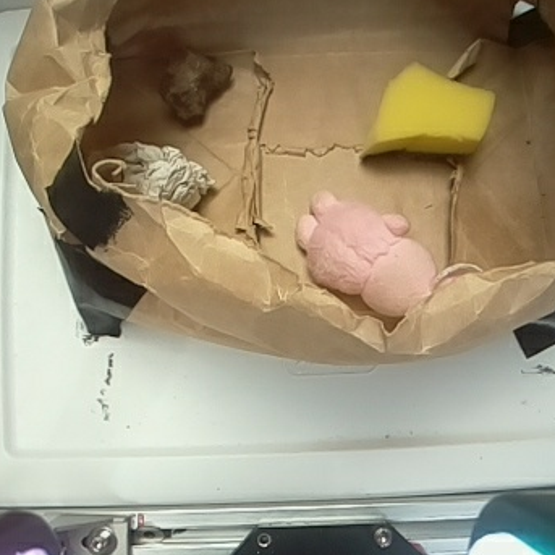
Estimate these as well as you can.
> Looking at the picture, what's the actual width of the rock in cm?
The span of the rock from edge to edge is 3.0 centimetres.
